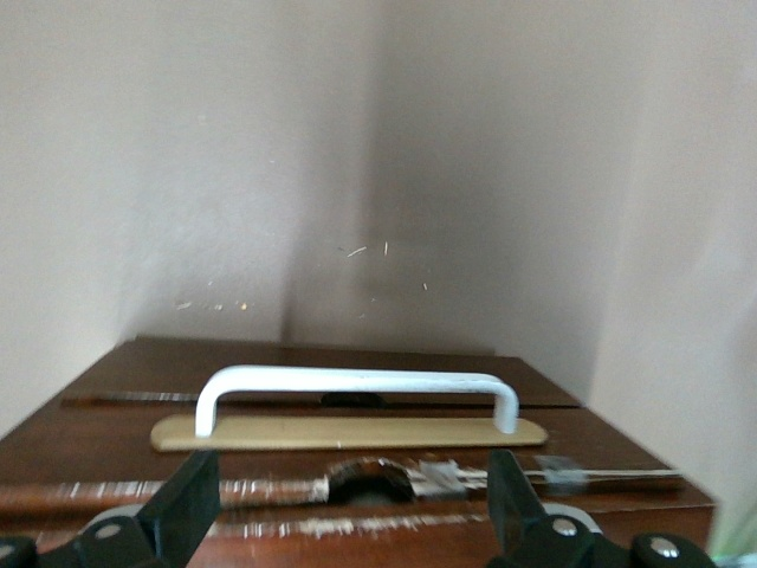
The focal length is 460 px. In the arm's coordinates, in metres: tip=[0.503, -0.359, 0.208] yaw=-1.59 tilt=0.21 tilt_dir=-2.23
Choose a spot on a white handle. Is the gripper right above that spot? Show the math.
White handle: at (243, 378)
Where the gripper would land: (338, 388)
Offset right in the picture: about -0.045 m
Offset up in the picture: about 0.009 m
Picture right, in the arm's axes = (cos(yaw), sin(yaw)) = (cos(-1.59), sin(-1.59)) = (-0.019, -1.000)
Picture up, in the arm's axes = (-sin(yaw), cos(yaw)) = (1.000, -0.019)
Move = offset right * picture right + offset up * picture up = -0.045 * (-0.019, -1.000) + 0.009 * (1.000, -0.019) = (0.010, 0.045) m
Target = tip + move = (0.503, -0.359) + (0.010, 0.045) = (0.513, -0.314) m
Length of the move = sqrt(0.010^2 + 0.045^2) = 0.046 m
Lined up (within 0.02 m)? 0.046 >= 0.02, so no
